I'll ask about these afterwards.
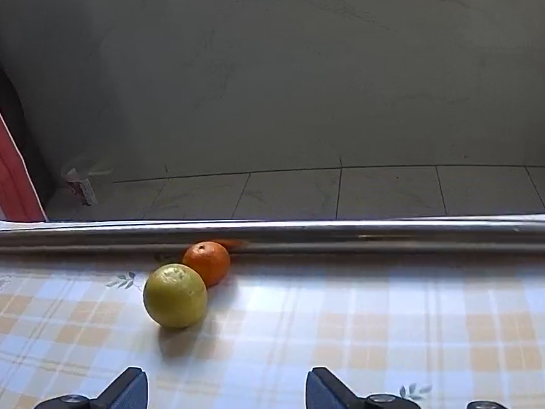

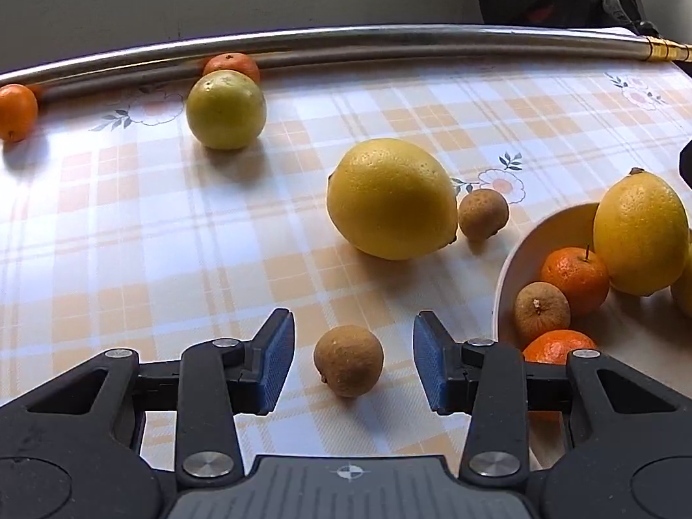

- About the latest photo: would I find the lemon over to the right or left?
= right
